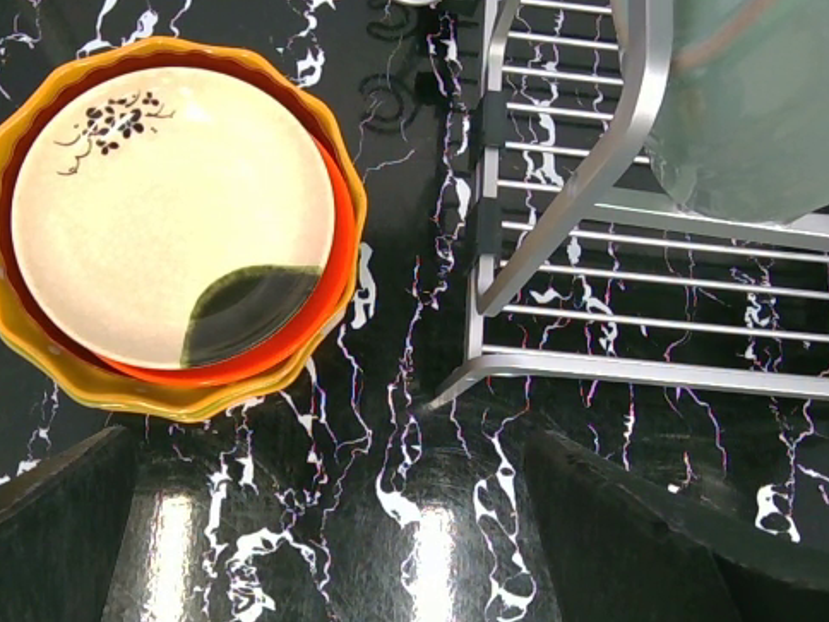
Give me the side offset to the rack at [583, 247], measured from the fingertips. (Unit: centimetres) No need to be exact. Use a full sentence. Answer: In the left-right direction, the rack at [583, 247] is displaced from the claw by 15 cm to the right.
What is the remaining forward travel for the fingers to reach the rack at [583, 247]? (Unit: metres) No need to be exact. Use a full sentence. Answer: Along where the gripper points, the separation between its tips and the rack at [583, 247] is 0.23 m.
